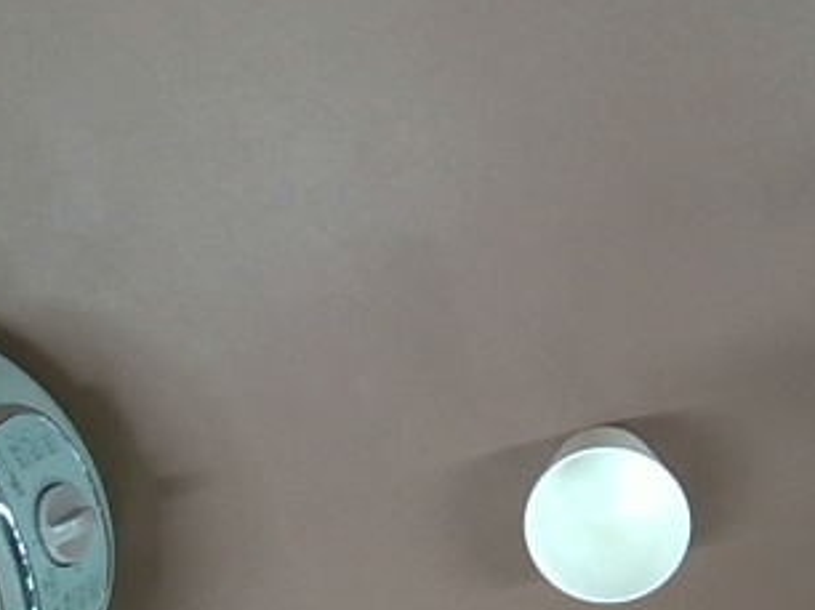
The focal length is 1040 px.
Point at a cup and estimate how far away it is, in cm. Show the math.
Location: (603, 512)
Opposite edges: (550, 466), (665, 581)
Apparent span = sqrt((665 - 550)^2 + (581 - 466)^2) = 163 px
Actual span: about 7.6 cm
Depth = focal length * actual span / apparent span = 1040 * 7.6 / 163 = 48.5 cm
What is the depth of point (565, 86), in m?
0.517
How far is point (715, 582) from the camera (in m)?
0.572
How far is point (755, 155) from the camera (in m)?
0.517
